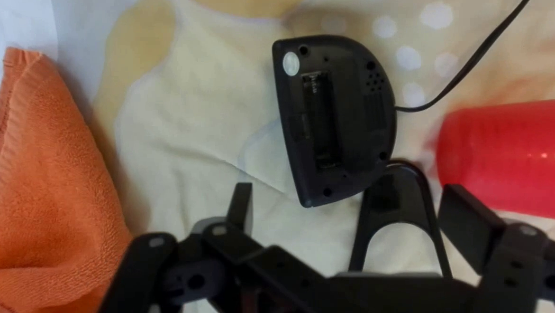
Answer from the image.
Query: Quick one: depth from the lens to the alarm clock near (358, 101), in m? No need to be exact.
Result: 0.20 metres
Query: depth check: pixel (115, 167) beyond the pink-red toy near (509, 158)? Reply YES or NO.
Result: YES
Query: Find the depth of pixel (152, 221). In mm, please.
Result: 255 millimetres
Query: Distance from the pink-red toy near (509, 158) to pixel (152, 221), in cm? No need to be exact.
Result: 23 centimetres
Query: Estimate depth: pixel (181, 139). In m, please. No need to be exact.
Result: 0.25 metres
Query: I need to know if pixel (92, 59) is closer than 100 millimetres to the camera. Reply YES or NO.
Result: NO
